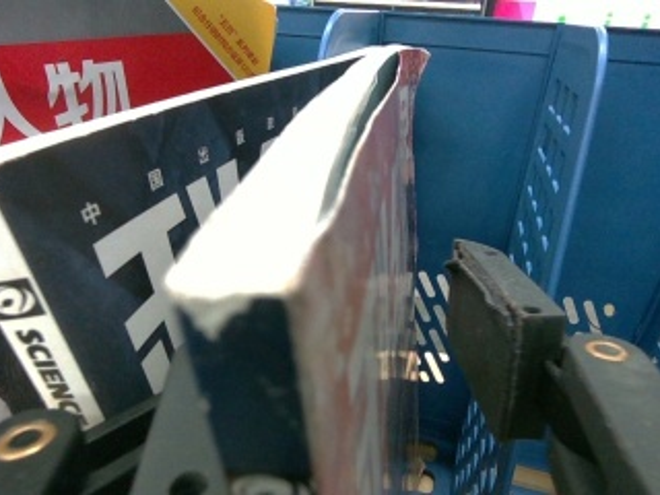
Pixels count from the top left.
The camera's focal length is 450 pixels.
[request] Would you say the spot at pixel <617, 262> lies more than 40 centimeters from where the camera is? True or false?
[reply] False.
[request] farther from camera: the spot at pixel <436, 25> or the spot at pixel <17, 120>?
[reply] The spot at pixel <436, 25>.
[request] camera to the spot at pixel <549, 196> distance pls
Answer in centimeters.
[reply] 15.7 centimeters.
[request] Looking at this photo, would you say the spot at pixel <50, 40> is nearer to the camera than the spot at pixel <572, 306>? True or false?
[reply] True.
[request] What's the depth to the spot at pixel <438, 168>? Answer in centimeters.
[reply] 23.3 centimeters.
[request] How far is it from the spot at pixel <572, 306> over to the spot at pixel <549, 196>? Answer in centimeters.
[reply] 11.8 centimeters.
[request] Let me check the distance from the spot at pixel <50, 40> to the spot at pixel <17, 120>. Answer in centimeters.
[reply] 2.7 centimeters.
